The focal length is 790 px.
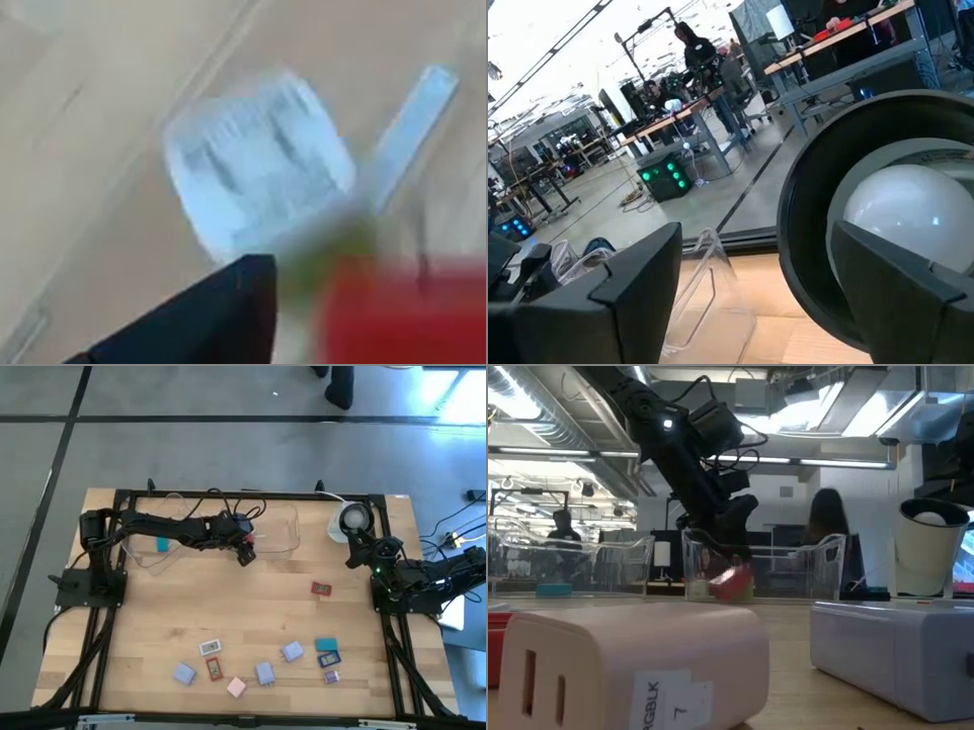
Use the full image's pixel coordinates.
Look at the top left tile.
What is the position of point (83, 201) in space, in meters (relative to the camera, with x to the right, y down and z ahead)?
(-0.039, 0.005, 0.212)

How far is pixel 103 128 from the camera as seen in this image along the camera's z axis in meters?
0.219

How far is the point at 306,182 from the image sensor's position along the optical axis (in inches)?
6.20

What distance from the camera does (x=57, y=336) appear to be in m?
0.201

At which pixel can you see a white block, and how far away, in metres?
(260, 159), 0.160 metres

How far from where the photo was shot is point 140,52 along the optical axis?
224 millimetres

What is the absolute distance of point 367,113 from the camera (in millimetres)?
200

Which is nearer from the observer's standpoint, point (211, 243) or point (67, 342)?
point (211, 243)

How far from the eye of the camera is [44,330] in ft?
0.663

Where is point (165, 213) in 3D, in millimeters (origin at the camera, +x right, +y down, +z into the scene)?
(-19, 8, 205)

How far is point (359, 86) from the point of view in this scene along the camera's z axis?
0.668 ft

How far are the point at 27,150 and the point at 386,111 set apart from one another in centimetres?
9.6

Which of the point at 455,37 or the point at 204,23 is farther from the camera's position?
the point at 204,23

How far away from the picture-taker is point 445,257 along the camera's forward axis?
0.597ft

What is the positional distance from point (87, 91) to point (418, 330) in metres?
0.131

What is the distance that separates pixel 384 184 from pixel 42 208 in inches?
3.46

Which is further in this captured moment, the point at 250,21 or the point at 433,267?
the point at 250,21
